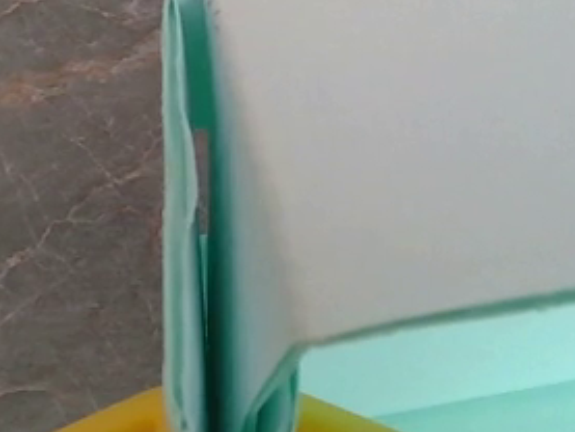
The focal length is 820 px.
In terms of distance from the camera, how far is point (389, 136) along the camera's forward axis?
0.193 feet

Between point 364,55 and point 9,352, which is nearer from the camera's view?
point 364,55

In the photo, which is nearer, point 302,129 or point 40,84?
point 302,129

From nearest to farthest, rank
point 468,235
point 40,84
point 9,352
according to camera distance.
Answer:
point 468,235 → point 9,352 → point 40,84

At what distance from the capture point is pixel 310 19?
65mm

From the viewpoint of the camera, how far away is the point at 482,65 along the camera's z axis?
0.063 metres

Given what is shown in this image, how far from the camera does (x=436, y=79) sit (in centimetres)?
6.2

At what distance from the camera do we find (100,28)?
24.1 cm

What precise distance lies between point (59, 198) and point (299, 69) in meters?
0.172

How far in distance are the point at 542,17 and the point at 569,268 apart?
23 mm

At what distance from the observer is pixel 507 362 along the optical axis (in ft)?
0.499

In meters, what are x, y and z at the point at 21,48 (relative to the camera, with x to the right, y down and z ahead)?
(-0.079, -0.050, 0.234)

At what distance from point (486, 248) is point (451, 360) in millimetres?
100

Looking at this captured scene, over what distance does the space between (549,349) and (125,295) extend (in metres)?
0.110

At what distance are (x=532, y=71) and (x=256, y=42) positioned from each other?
21 mm

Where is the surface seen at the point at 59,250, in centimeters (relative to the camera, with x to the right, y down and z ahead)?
(-6.1, 0.9, 21.7)

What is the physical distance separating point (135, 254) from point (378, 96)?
168mm

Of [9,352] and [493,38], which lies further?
[9,352]

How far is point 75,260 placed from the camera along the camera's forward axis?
0.713 feet

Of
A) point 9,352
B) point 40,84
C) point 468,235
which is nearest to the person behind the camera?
point 468,235

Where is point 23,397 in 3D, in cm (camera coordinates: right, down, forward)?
(-6.6, 4.5, 20.4)

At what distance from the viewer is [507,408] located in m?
0.157

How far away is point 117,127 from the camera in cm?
23.2
